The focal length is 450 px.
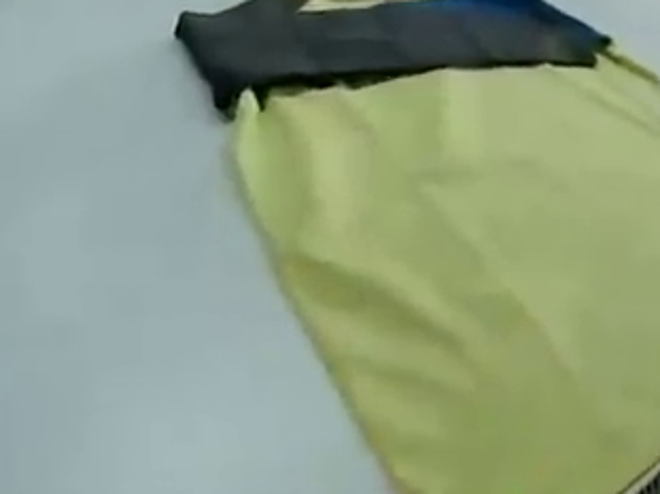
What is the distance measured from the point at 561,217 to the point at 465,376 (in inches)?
3.79

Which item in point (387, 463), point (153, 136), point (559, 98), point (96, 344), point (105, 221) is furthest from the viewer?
point (559, 98)

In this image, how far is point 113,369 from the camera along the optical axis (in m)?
0.15

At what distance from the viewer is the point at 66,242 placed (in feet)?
0.61

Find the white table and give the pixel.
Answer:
(41,295)

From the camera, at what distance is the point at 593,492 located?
10.9 cm

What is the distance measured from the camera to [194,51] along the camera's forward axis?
0.28 meters

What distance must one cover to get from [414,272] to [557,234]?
70 millimetres

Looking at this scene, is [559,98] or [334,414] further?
[559,98]

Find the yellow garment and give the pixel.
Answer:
(520, 285)

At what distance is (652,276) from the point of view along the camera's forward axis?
0.16 metres

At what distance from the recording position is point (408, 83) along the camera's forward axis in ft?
0.84

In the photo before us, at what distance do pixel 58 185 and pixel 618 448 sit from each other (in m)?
0.28

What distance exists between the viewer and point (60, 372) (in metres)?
0.15

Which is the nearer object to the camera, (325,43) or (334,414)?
(334,414)

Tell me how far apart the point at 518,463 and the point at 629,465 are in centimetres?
4.2

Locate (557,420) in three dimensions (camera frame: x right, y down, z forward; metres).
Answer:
(0.073, 0.057, 0.126)

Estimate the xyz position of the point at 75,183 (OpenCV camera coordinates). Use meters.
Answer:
(-0.137, -0.038, 0.212)

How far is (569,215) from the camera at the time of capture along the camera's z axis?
7.37 inches
